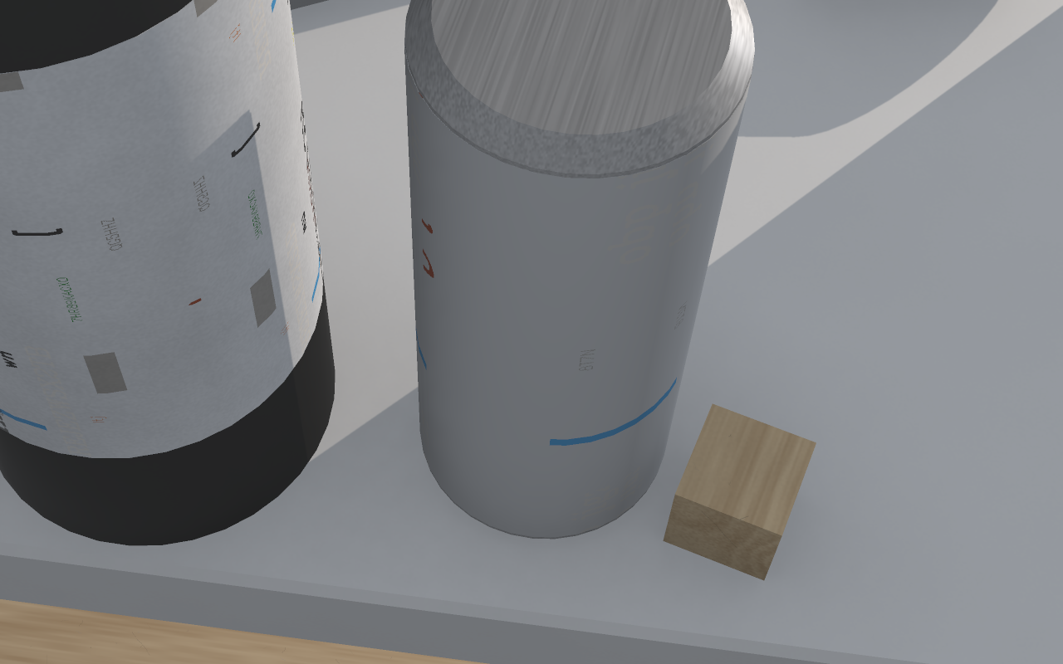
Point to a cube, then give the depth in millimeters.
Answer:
[737, 491], 334 millimeters

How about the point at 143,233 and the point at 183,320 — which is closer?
the point at 143,233

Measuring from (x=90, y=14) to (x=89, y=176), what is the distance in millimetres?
32

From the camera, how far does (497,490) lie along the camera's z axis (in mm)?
332

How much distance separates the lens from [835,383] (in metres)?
0.374

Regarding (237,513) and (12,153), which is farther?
(237,513)

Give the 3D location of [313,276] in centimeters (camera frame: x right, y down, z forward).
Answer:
(-4.2, -1.1, 31.9)

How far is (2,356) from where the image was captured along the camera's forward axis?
11.20 inches

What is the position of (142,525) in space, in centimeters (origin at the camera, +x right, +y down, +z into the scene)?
(-7.9, 3.9, 33.9)

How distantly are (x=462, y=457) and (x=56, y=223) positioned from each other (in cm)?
10.6

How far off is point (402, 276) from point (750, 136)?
9.4cm

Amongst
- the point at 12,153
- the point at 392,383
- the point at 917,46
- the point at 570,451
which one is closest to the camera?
the point at 12,153

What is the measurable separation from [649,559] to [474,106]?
139mm

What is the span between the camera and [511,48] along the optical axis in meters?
0.246

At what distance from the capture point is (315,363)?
1.110 ft

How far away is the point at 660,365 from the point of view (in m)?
0.300

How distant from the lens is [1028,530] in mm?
357

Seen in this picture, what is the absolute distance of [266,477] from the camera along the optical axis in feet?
1.128
